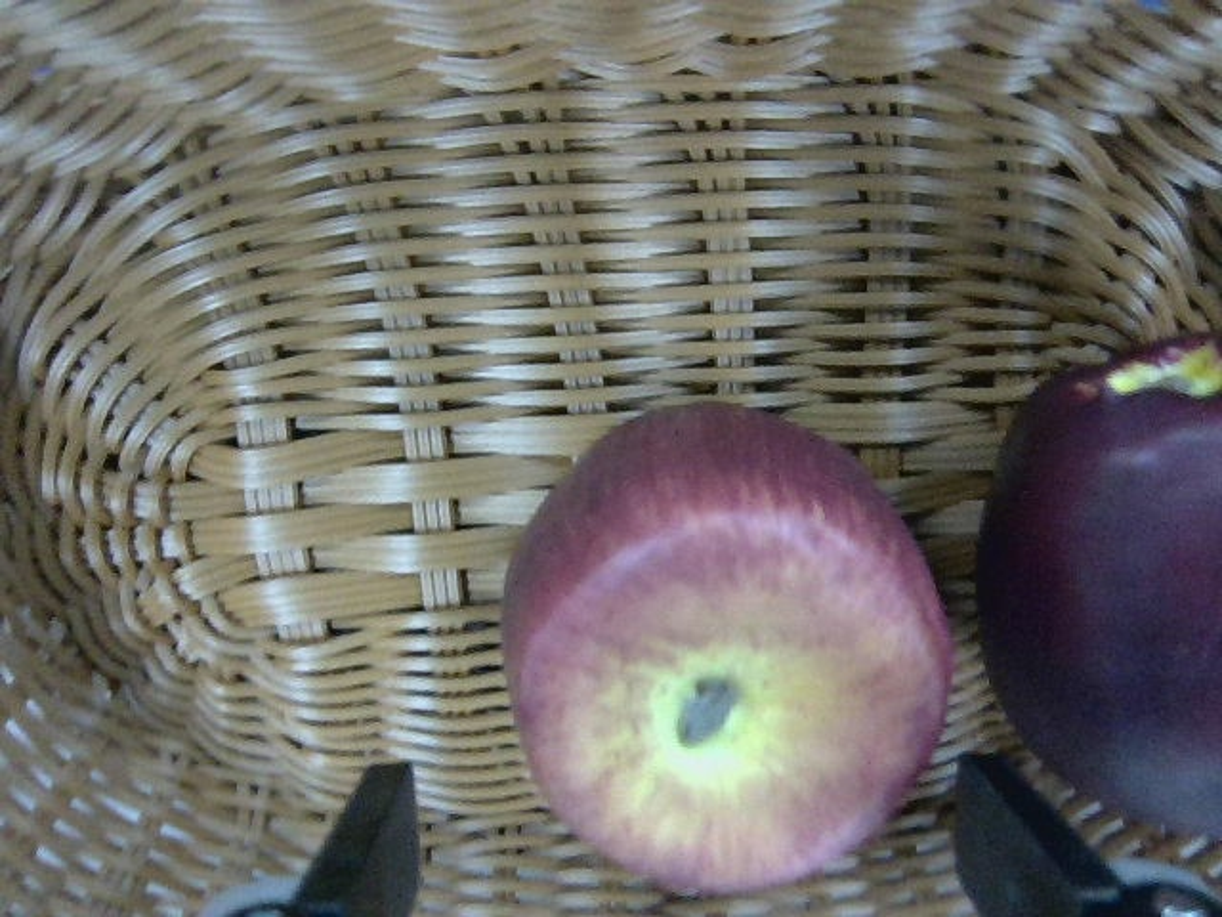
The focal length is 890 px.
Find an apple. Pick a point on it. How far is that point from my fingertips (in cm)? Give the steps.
Where the fingertips would meet: at (680, 778), depth ≈ 16.0 cm
Apple: at (728, 635), depth ≈ 12.9 cm
Forward = object depth - fingertip depth = 12.9 - 16.0 = -3.1 cm
Right of the fingertips ≈ 0.5 cm
Down from the fingertips ≈ -3.2 cm
Total distance = √(forward² + right² + down²) = √((-3.1)² + 0.5² + (-3.2)²) = 4.5 cm
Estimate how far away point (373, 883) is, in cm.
12.1
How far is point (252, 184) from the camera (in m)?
0.171
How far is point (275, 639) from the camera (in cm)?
20.2
